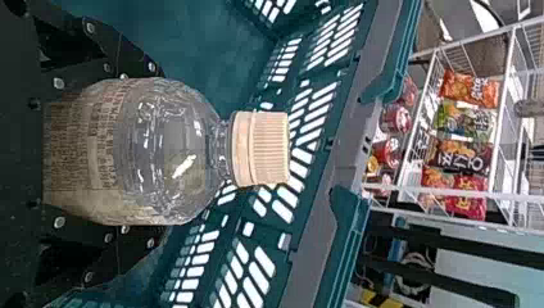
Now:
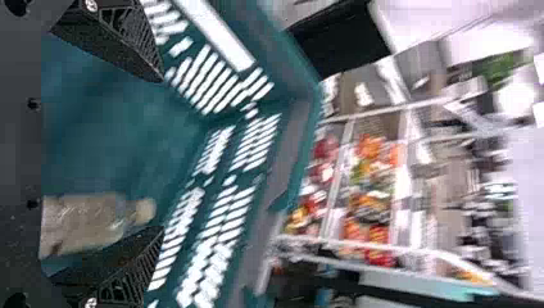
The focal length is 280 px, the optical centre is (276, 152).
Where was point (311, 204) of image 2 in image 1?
[382, 153]
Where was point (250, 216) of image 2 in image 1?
[334, 111]
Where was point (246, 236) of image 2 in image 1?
[330, 133]
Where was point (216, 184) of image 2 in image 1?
[287, 92]
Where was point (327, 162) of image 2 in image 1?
[404, 106]
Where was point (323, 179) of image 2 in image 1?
[400, 124]
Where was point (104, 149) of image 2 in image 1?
[166, 57]
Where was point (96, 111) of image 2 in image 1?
[154, 13]
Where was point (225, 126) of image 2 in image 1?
[292, 35]
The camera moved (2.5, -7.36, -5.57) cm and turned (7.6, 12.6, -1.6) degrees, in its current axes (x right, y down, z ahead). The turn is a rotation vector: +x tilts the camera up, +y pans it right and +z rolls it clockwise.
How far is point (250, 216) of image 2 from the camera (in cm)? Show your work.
Match in image 1: (334, 111)
Lens distortion: small
Without the rotation = (334, 111) rotated by (-7.6, -12.6, 1.6) degrees = (272, 150)
Disparity in y = 150 − 216 = -66 px
Pixels from centre = 150 − 152 = -2 px
Depth = (focal length × move down − pixels from centre × move ahead) / disparity = (280 × (-7.36) − (-2) × (-5.57)) / (-66) = (-2060.8 − 11.14) / (-66) = -2071.94 / (-66) = 31.4 cm
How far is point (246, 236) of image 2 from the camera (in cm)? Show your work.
Match in image 1: (330, 133)
Lens distortion: small
Without the rotation = (330, 133) rotated by (-7.6, -12.6, 1.6) degrees = (268, 171)
Disparity in y = 171 − 236 = -65 px
Pixels from centre = 171 − 152 = 19 px
Depth = (focal length × move down − pixels from centre × move ahead) / disparity = (280 × (-7.36) − 19 × (-5.57)) / (-65) = (-2060.8 − (-105.83)) / (-65) = -1954.97 / (-65) = 30.1 cm
